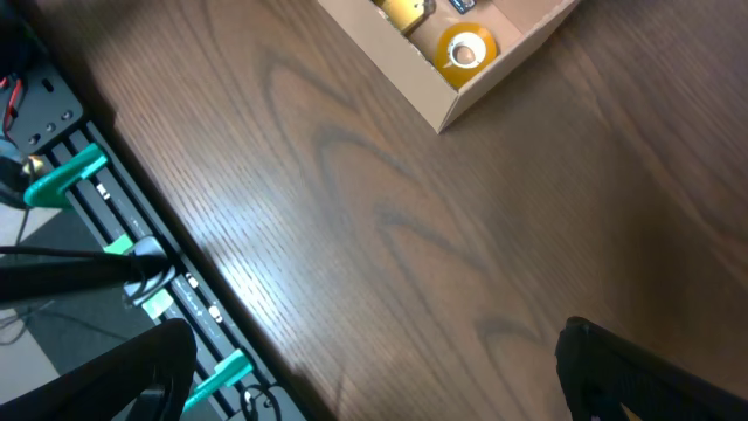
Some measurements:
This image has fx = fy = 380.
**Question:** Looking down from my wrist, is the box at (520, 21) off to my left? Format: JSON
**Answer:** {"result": false}

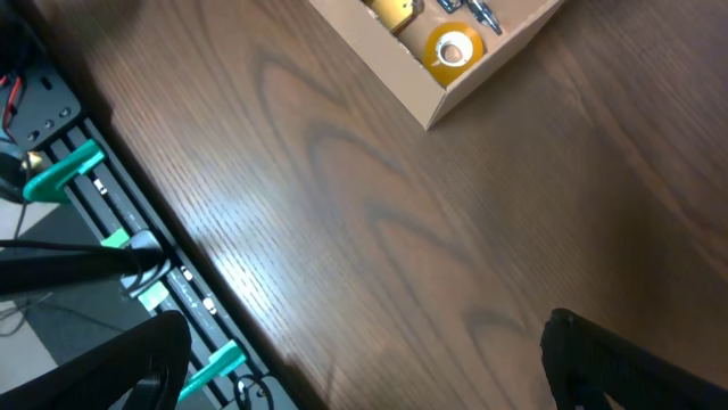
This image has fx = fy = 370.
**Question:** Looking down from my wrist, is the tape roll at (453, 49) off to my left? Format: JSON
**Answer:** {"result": false}

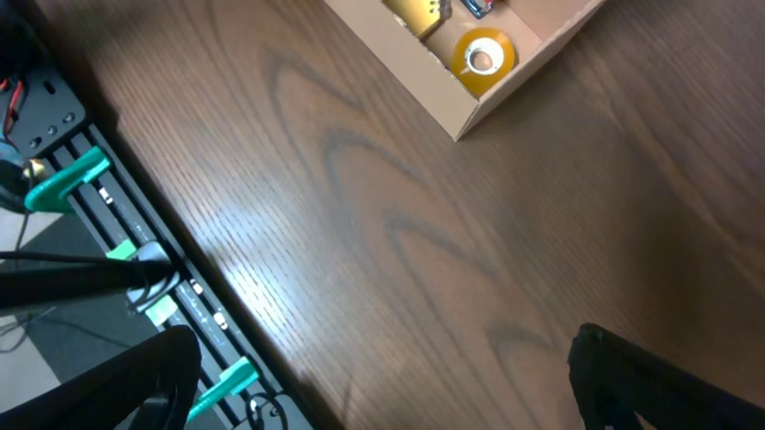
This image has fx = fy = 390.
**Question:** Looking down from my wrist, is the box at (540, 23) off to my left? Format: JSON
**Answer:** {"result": false}

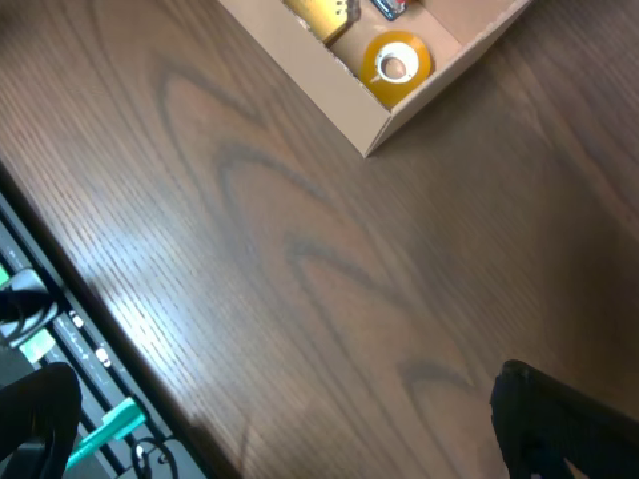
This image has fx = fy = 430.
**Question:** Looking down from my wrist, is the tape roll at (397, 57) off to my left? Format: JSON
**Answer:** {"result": false}

